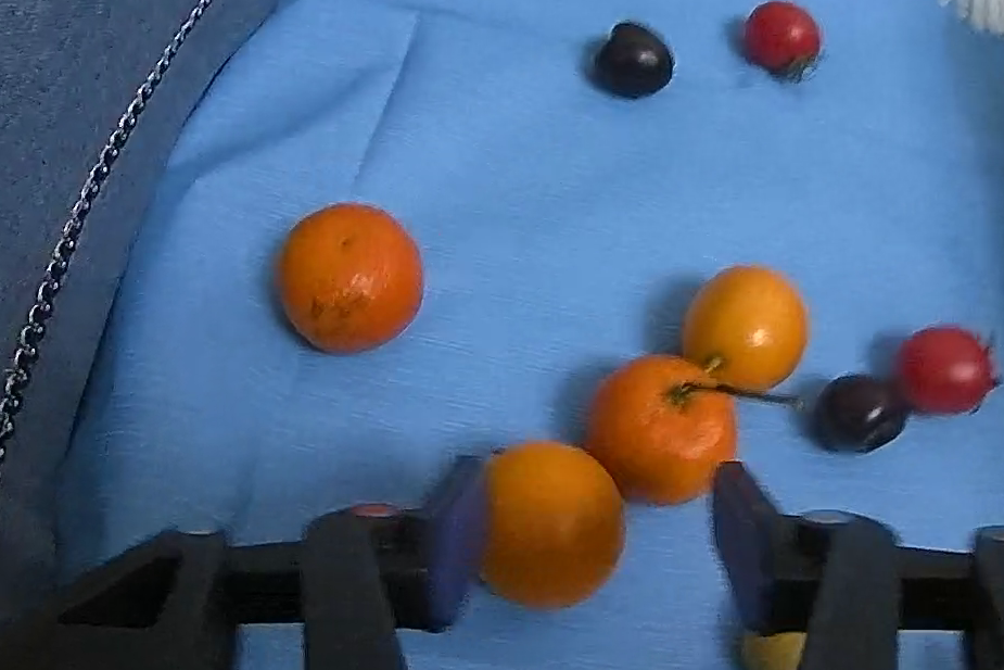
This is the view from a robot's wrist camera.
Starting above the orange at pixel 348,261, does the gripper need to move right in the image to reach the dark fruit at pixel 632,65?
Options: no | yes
yes
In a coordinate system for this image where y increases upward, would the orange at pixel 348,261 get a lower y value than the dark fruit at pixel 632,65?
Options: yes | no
yes
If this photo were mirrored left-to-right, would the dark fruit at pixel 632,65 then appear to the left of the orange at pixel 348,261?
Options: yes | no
yes
